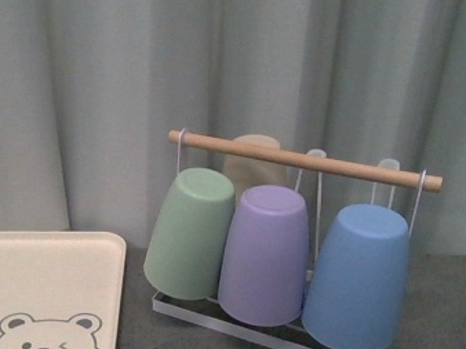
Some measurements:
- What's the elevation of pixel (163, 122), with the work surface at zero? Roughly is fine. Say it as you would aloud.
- seventeen centimetres
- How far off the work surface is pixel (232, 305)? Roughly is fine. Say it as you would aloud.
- seven centimetres
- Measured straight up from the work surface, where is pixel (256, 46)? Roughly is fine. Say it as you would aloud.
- twenty-five centimetres
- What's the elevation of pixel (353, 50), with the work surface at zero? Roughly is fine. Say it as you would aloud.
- twenty-four centimetres
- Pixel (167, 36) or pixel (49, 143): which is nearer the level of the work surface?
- pixel (49, 143)
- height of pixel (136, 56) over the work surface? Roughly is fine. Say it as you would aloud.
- twenty-four centimetres
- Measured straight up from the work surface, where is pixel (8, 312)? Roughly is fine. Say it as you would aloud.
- zero centimetres
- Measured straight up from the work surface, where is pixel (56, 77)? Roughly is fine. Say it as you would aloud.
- twenty-one centimetres
